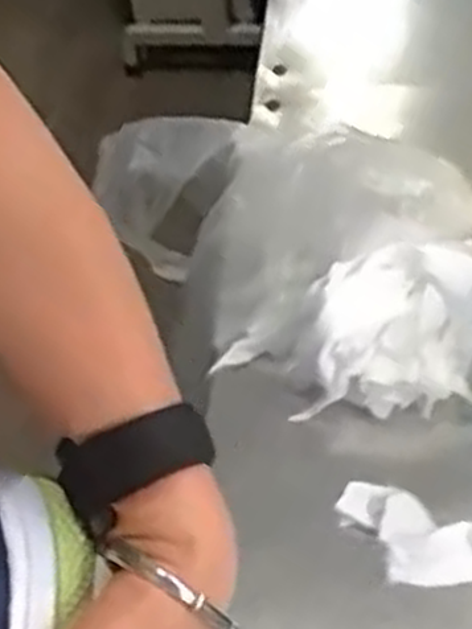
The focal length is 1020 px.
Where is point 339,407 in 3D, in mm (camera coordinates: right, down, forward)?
(67, 61, 661)

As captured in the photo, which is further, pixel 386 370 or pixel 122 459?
pixel 386 370

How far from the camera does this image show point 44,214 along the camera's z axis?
1.245 ft

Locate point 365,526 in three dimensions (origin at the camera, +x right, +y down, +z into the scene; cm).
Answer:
(7.6, 12.4, 58.4)

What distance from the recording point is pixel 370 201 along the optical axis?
0.685 meters

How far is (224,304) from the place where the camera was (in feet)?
2.419

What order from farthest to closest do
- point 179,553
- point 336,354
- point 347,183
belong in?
point 347,183, point 336,354, point 179,553

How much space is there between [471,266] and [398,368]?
85mm

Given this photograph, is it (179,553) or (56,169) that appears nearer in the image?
(179,553)

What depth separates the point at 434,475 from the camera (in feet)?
2.026

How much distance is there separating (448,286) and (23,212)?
1.117 ft

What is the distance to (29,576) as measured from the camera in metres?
0.360

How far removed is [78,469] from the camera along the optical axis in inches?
14.60

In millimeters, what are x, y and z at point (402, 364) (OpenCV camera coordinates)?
(104, 31, 630)

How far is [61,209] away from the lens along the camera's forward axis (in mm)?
380

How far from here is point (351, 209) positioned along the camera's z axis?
690mm

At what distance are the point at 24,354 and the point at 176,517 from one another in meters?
0.080

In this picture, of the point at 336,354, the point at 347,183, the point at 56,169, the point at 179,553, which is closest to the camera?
the point at 179,553

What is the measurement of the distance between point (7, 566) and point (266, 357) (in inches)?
14.34

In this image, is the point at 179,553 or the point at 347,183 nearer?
the point at 179,553

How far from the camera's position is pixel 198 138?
3.015 feet

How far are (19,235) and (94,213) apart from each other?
0.091 ft

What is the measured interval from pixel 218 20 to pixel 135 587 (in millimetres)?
1900
